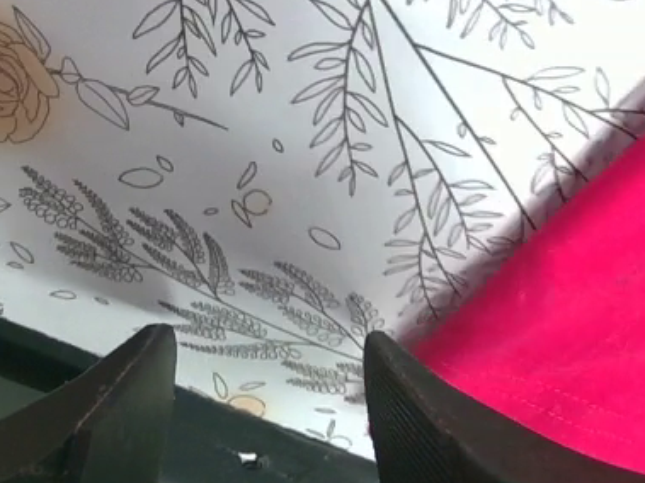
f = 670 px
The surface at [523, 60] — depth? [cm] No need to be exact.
12

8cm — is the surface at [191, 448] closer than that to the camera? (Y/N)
N

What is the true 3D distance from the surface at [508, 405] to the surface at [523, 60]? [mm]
84

